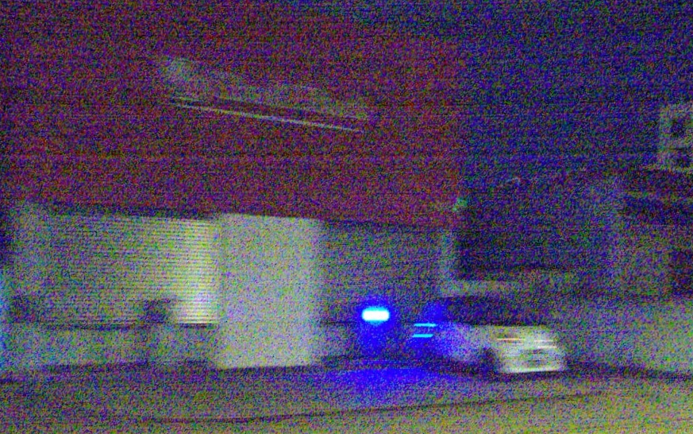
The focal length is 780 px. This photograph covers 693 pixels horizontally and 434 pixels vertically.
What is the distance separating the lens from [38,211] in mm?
13640

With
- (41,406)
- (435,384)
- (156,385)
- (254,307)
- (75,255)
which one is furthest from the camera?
(254,307)

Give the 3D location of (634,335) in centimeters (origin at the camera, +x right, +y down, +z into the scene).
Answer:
(656, 261, 1820)

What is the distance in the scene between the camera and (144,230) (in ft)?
48.3

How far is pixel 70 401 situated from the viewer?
10126mm

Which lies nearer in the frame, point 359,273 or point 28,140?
point 28,140

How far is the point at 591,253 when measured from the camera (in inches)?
880

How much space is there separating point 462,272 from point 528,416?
12819 mm

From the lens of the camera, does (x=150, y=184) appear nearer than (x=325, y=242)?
Yes

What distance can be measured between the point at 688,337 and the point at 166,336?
1104 cm

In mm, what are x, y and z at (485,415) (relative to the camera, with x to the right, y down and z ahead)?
(1791, 2471, 10091)

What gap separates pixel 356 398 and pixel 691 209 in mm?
25351

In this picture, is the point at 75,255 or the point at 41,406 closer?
the point at 41,406

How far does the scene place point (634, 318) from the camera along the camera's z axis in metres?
18.2

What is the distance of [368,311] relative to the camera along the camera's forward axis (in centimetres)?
1683

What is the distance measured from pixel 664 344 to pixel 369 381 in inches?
310

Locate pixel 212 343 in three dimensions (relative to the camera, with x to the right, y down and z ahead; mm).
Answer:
(-2684, 2427, 15328)

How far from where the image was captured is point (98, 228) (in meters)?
14.2

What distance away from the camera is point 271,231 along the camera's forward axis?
16.2 meters

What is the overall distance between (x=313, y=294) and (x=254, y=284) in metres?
1.51

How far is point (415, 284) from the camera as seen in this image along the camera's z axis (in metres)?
18.4

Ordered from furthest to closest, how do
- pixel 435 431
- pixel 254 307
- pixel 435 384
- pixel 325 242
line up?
pixel 325 242 → pixel 254 307 → pixel 435 384 → pixel 435 431

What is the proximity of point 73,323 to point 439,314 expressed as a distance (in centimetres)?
719
